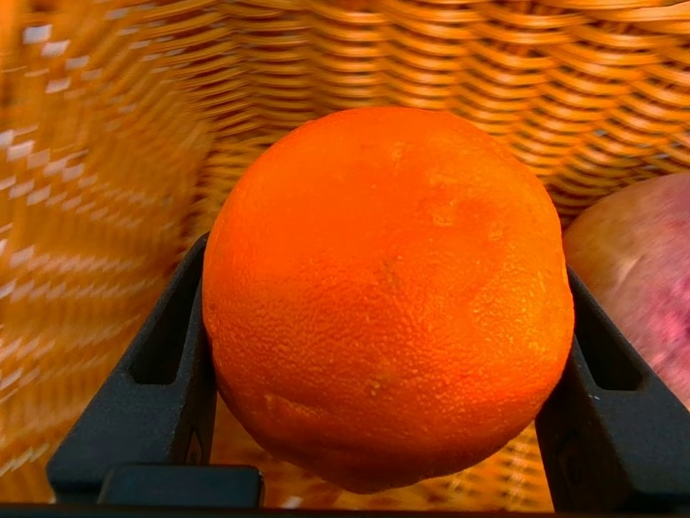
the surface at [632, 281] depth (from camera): 135 millimeters.
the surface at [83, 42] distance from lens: 116 millimeters.
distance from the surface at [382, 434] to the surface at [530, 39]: 115 millimeters.
